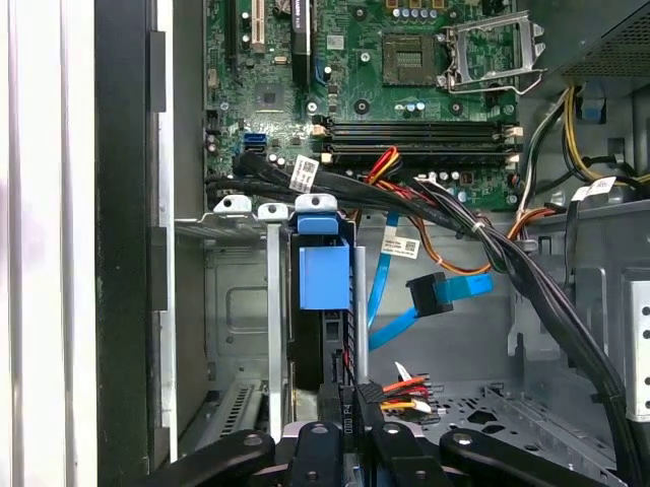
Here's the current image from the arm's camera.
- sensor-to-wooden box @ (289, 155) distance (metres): No wooden box in this image.
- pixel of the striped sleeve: Not found.
- pixel (479, 143) distance from viewpoint (metres): 0.31
- depth reading for pixel (616, 120) (metres): 0.34
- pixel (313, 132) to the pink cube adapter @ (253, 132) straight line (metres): No pink cube adapter in view.
